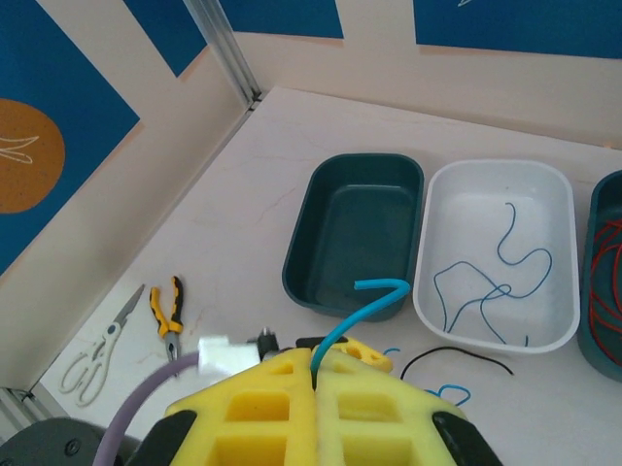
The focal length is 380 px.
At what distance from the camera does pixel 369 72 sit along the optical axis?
653mm

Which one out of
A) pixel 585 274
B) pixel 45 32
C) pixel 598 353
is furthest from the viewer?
pixel 45 32

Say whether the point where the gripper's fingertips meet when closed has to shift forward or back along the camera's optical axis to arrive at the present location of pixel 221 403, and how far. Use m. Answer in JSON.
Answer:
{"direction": "back", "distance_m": 0.027}

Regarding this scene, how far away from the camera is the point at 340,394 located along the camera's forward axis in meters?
0.071

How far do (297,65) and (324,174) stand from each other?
27.9cm

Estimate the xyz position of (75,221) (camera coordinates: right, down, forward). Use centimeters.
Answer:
(-39.2, -1.9, 63.6)

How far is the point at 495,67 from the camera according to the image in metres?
0.528

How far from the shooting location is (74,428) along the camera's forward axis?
167 millimetres

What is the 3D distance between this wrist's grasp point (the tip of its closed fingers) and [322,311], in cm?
38.4

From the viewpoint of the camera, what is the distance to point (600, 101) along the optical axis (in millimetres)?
492

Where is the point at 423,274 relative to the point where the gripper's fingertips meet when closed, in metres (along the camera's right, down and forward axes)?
(0.138, 0.017, 0.372)

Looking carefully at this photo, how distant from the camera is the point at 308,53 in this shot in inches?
27.26

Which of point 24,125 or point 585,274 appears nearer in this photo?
point 585,274

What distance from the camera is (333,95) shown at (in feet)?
2.466

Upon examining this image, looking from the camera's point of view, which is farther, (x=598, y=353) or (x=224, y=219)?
(x=224, y=219)

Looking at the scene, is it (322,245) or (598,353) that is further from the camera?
(322,245)

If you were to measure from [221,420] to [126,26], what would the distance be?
0.713m

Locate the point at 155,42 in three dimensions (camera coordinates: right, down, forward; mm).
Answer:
(-267, -331, 657)

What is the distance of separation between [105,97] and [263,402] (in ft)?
2.226

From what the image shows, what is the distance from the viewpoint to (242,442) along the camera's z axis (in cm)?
6.0

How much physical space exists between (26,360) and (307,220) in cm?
53.5

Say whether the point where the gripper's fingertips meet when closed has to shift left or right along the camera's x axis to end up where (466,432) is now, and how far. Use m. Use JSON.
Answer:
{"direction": "right", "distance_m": 0.023}

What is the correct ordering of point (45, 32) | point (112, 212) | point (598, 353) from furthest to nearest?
point (112, 212)
point (45, 32)
point (598, 353)

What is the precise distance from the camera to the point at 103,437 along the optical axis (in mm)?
166

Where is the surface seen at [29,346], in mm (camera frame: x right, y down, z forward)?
(-469, 190, 635)

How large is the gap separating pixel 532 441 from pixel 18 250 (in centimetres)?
72.1

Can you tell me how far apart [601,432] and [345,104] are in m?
0.608
